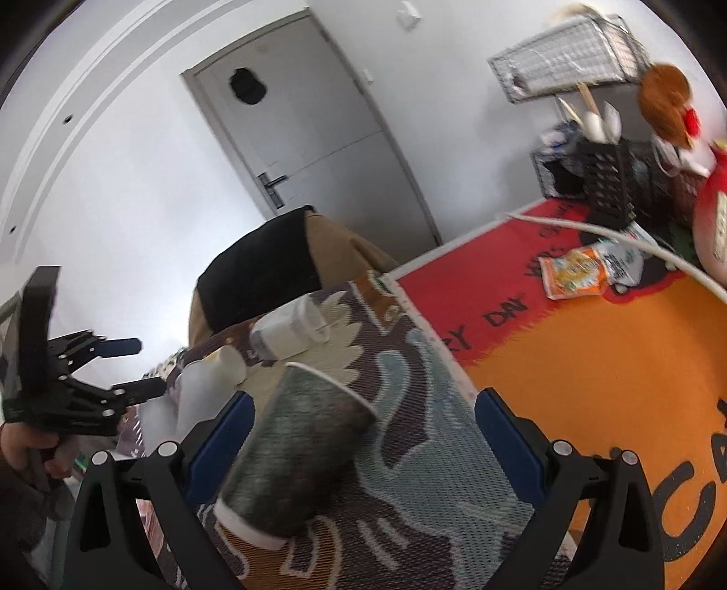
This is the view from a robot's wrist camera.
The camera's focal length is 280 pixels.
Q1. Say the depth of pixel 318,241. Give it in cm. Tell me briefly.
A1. Relative to the camera, pixel 318,241 sits at a depth of 52.6 cm.

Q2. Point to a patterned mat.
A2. 422,476

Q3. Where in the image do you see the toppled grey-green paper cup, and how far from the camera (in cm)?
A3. 296,449, 16.7 cm

